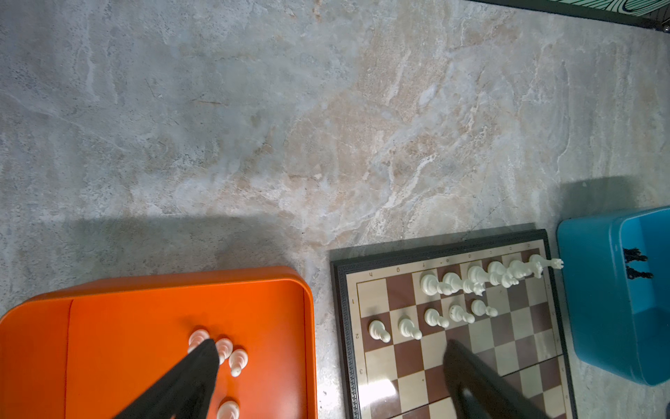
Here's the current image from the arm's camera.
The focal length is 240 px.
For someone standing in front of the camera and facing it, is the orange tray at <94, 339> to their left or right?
Right.
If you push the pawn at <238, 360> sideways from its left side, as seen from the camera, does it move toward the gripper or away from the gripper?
Toward the gripper.
